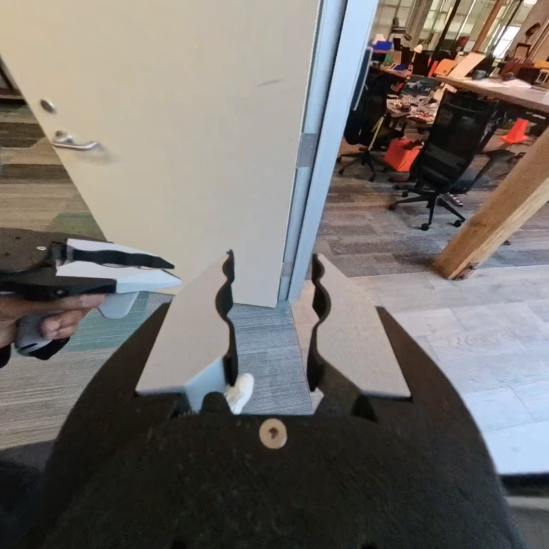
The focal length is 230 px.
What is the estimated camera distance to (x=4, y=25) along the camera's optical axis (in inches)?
24.41

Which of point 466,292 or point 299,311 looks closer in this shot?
point 299,311

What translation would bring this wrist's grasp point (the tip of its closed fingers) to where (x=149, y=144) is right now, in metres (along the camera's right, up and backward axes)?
(-0.442, 0.445, -0.660)

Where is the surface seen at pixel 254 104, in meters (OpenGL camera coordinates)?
(-0.062, 0.515, -0.697)

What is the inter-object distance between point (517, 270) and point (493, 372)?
3.812 feet

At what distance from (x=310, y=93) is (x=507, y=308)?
1948 millimetres

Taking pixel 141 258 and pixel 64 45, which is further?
pixel 64 45

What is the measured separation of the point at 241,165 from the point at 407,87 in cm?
343.0

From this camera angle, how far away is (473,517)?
1.57 inches

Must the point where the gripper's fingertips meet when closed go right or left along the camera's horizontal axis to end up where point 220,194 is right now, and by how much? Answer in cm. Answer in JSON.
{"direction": "left", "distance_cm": 21.8}

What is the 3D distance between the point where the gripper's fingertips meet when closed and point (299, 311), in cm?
137.1

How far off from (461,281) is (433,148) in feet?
3.956

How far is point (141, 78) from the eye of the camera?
2.217ft

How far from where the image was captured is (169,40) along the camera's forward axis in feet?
2.006

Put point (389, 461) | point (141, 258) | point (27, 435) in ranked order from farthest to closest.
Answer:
point (27, 435) > point (141, 258) > point (389, 461)

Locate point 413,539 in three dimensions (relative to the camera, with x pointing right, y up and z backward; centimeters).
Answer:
(2.3, -4.3, -3.7)

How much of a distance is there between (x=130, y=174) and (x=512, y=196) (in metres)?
1.970

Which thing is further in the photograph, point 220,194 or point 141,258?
point 220,194

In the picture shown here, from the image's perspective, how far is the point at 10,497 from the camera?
0.803 ft

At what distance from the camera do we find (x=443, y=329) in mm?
1468

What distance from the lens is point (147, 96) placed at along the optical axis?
0.708 metres

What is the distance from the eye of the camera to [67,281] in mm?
179

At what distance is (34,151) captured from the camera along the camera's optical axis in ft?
9.001

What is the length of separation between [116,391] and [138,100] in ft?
3.120

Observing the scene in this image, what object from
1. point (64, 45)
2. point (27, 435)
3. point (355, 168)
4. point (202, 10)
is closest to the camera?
point (202, 10)

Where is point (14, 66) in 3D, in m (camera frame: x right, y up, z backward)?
(-0.771, 0.617, -0.683)

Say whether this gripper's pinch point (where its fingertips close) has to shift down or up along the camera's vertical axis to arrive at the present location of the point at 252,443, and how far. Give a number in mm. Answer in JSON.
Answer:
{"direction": "down", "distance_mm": 50}
